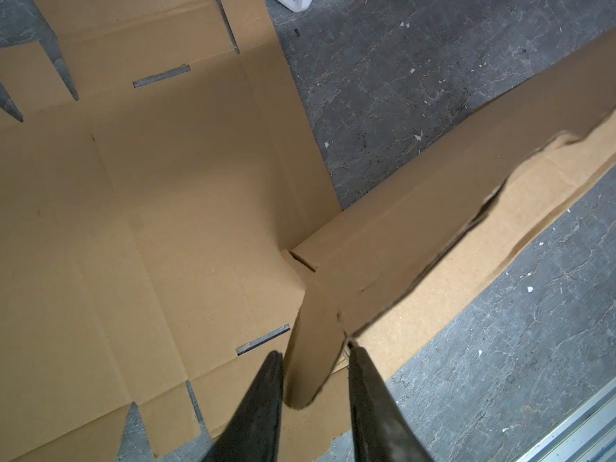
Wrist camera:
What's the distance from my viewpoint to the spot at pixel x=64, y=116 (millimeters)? 252 mm
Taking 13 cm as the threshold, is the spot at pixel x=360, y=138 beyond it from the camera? Yep
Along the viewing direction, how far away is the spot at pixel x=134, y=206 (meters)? 0.261 m
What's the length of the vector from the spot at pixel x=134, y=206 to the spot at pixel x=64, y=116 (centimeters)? 10.3 cm
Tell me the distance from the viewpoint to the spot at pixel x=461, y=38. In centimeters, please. 30.6 cm
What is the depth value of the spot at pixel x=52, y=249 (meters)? 0.252 m
